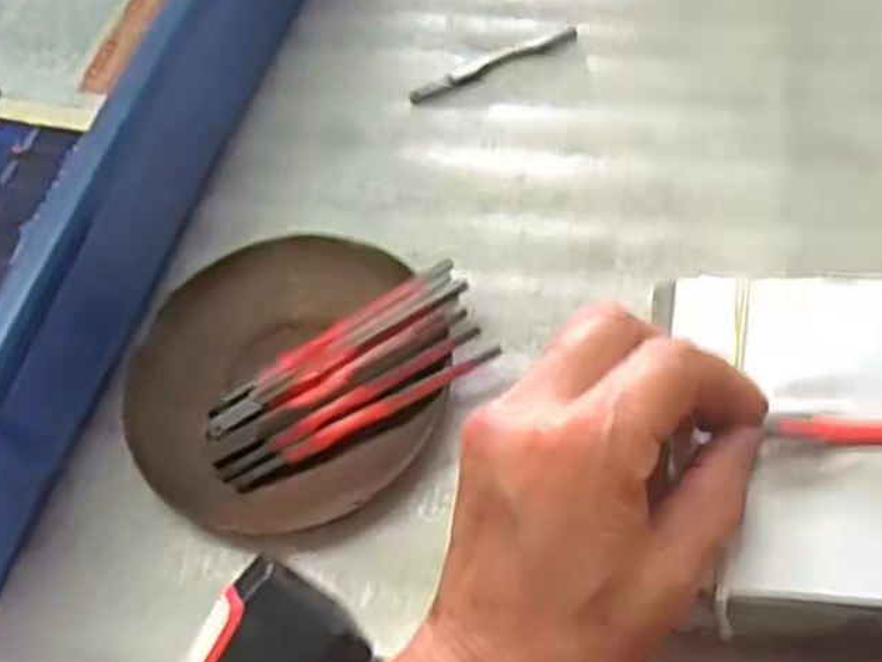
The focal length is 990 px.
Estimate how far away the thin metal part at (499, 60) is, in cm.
44.2
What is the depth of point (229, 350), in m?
0.345
